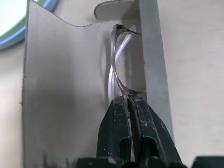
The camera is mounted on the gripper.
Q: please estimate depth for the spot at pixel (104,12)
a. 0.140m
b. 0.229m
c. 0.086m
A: a.
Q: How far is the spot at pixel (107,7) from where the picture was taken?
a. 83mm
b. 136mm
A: b.
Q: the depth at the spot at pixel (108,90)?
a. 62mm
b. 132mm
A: b.
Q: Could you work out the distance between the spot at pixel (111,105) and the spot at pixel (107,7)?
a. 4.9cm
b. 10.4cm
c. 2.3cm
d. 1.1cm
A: b.
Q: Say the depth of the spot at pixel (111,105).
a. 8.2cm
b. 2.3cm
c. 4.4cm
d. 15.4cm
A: a.
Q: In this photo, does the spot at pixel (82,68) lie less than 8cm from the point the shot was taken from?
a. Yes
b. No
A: b.
